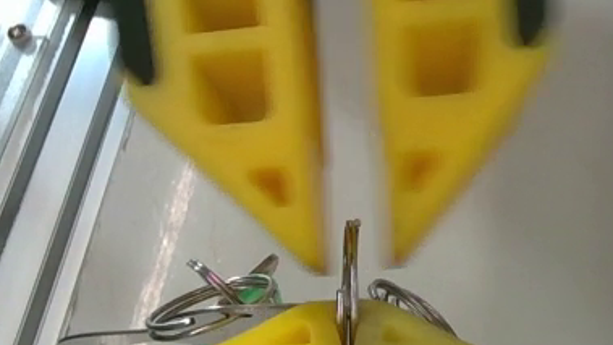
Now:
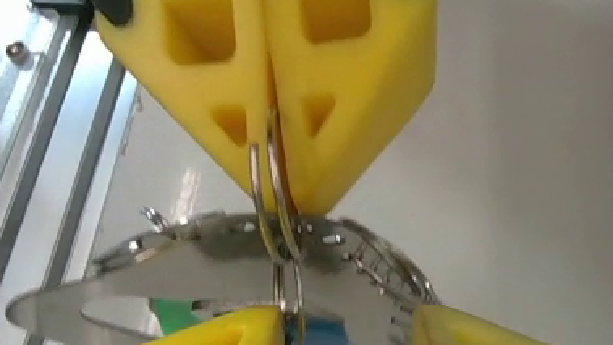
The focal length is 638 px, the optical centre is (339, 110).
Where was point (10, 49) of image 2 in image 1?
[12, 31]
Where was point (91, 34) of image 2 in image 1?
[96, 23]
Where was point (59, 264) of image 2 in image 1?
[55, 256]
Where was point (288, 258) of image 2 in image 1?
moved
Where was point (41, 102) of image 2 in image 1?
[42, 89]
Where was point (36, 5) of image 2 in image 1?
out of view
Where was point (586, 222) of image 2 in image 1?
[597, 246]
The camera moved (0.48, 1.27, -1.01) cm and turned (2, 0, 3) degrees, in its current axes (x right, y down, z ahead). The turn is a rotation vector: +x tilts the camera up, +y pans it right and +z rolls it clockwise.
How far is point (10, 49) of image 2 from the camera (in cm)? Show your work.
In image 1: (12, 31)
Lens distortion: small
Without the rotation = (12, 31) rotated by (-2, 0, -3) degrees = (10, 71)
Disparity in y = 71 - 49 = 22 px
Pixels from centre = 71 - 110 = -39 px
Depth = (focal length * move down - pixels from centre * move ahead) / disparity = (638 * 1.27 - (-39) * (-1.01)) / 22 = (810.26 - 39.39) / 22 = 770.87 / 22 = 35.0 cm
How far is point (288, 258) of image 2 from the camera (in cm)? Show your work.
In image 1: it moved, so can't triangulate
Depth ~ 9.6 cm
